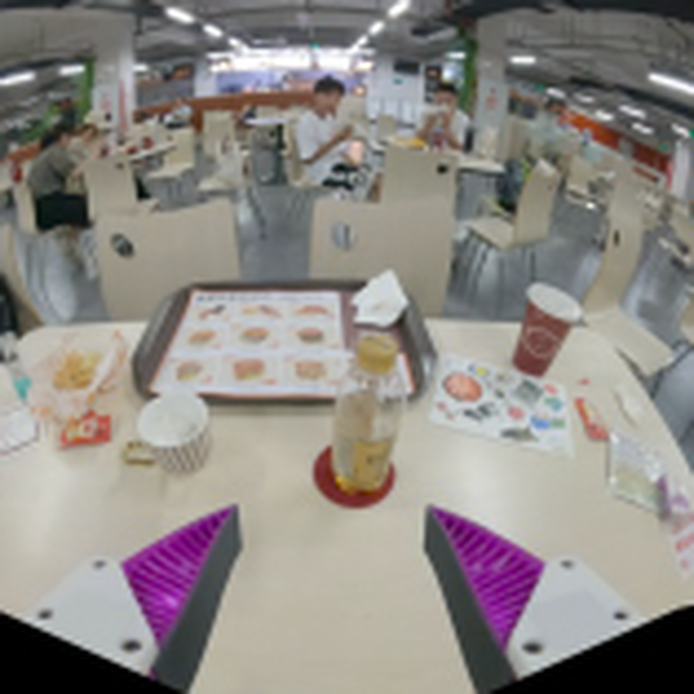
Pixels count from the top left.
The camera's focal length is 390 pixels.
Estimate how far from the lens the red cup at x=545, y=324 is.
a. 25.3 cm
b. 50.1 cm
b. 50.1 cm
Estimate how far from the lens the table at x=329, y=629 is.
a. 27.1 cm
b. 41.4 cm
a. 27.1 cm
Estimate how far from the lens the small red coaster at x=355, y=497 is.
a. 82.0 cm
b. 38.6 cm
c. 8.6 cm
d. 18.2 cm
b. 38.6 cm
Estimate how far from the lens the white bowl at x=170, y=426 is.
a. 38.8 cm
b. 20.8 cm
a. 38.8 cm
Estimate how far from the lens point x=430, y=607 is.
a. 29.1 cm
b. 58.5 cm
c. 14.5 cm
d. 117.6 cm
a. 29.1 cm
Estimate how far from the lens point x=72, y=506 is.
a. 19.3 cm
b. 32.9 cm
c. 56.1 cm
b. 32.9 cm
